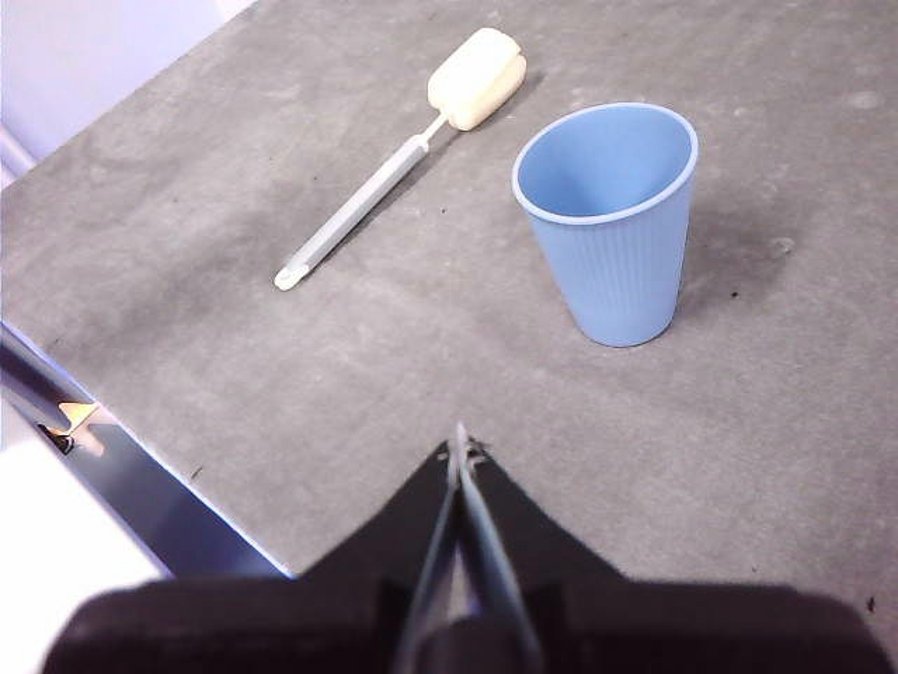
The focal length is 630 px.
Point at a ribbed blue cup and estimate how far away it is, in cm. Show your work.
Location: (604, 179)
Edges: (582, 328), (613, 105)
Span in the image = sqrt((613 - 582)^2 + (328 - 105)^2) = 225 px
Real span ≈ 11.5 cm
Distance from the camera = focal length * real span / span in the image = 630 * 11.5 / 225 = 32.2 cm
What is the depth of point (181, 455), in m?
0.394
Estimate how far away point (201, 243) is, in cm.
53.2
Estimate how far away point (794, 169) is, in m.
0.393
